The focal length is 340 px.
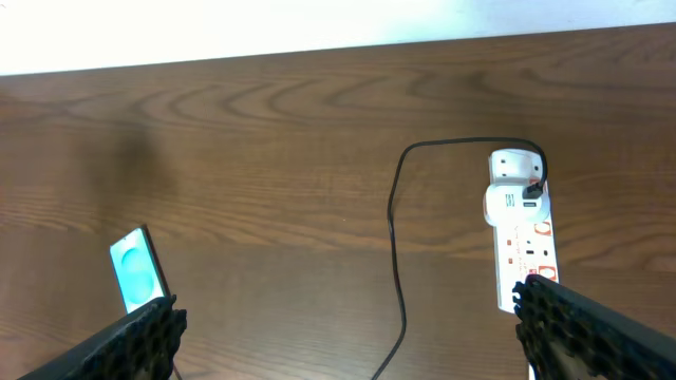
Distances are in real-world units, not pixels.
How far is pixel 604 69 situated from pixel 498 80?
0.465 ft

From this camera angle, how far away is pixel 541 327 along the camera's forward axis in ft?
0.26

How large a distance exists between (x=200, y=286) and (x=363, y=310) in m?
0.25

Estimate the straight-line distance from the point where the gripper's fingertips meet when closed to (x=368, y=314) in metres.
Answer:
0.38

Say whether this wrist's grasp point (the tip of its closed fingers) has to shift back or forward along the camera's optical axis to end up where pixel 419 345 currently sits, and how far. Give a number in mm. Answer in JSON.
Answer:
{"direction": "forward", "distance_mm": 330}

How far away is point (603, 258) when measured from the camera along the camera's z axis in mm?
411

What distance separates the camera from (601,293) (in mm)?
400

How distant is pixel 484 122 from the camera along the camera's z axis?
1.637 feet

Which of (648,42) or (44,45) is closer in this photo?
(648,42)

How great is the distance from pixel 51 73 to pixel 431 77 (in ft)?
2.72

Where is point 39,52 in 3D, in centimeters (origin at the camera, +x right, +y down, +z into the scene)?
(-61.8, -28.5, 71.1)

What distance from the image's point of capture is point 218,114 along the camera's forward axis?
0.62 metres

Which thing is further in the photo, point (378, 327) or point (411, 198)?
point (411, 198)

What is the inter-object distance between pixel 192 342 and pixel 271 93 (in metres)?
0.42

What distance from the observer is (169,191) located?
0.59m

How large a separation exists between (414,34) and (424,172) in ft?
0.78

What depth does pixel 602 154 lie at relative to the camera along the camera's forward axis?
17.66 inches

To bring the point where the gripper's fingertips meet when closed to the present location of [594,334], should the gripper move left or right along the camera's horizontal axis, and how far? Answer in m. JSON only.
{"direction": "right", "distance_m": 0.050}

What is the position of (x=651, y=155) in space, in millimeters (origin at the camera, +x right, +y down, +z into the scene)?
(404, -42, 434)

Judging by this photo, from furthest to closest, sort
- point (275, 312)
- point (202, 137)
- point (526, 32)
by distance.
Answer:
point (202, 137) → point (526, 32) → point (275, 312)

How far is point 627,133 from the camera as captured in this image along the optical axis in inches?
17.69

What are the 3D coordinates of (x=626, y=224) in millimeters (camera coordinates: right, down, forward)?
(359, 44, 417)

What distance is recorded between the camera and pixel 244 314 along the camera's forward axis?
0.49 metres

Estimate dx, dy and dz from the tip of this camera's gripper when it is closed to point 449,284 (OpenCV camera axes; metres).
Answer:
(0.147, 0.089, 0.345)

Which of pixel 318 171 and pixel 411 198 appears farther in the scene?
pixel 318 171

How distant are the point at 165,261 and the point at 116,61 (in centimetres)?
45.4

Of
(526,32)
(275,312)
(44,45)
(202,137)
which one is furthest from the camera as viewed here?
(44,45)
